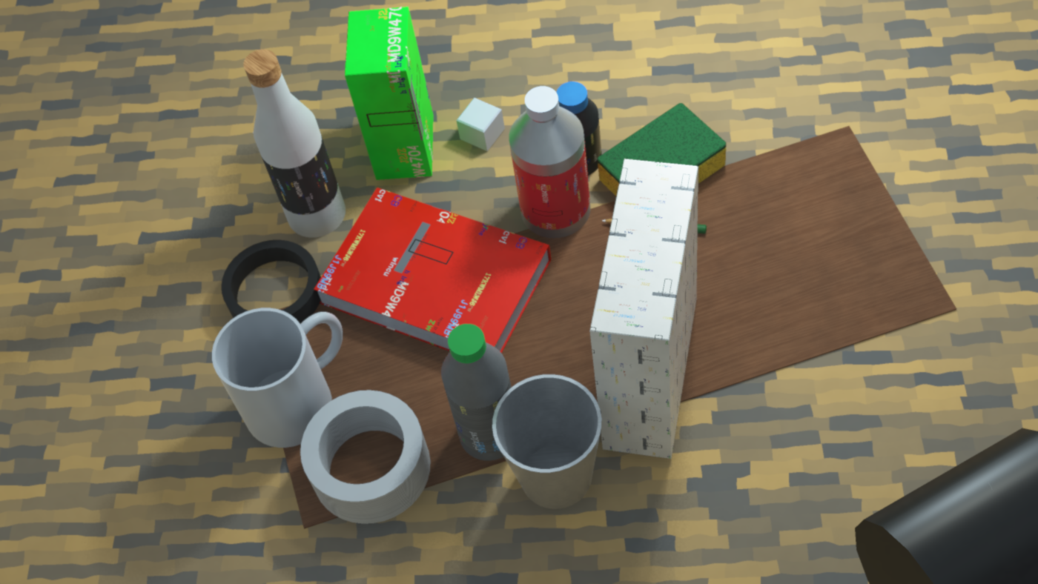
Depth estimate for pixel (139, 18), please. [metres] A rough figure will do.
About 1.6 metres
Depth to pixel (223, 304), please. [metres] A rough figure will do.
About 1.4 metres
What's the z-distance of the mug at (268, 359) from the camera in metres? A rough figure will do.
About 1.3 metres
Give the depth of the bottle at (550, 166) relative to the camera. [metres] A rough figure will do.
About 1.3 metres
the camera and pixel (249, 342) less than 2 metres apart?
Yes
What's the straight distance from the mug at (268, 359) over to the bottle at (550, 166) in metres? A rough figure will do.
About 0.3 metres
